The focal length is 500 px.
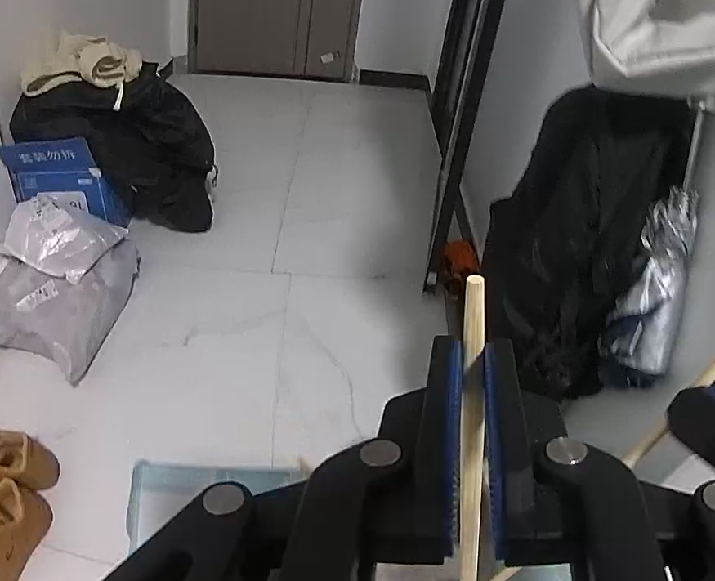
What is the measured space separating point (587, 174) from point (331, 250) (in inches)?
39.21

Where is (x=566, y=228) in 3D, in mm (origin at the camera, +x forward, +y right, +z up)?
(466, 206, 60)

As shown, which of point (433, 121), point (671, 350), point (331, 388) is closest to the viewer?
point (671, 350)

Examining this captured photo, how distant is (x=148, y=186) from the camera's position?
118.8 centimetres

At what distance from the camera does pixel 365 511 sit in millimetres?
77

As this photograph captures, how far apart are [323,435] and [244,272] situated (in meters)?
0.51

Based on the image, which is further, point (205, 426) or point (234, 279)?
point (234, 279)

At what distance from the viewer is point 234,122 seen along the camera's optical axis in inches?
76.14

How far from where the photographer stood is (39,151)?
3.356 ft

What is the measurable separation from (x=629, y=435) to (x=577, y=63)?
609 mm

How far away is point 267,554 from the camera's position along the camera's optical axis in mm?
77

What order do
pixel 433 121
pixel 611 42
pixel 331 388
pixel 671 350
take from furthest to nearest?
pixel 433 121
pixel 331 388
pixel 671 350
pixel 611 42

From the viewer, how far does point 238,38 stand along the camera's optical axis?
223.4 centimetres

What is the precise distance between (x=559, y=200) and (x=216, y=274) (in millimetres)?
991

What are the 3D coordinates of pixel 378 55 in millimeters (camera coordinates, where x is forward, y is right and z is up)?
(2287, 69, 1144)

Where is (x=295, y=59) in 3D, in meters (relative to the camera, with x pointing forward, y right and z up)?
(2.310, -0.349, 1.122)

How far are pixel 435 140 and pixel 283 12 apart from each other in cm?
101.6

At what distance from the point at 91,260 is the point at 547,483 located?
1.19m

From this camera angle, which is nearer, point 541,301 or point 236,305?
point 541,301

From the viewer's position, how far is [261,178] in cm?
163.6

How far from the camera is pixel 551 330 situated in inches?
21.52

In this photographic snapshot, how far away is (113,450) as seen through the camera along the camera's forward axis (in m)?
0.88

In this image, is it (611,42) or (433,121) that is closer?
(611,42)
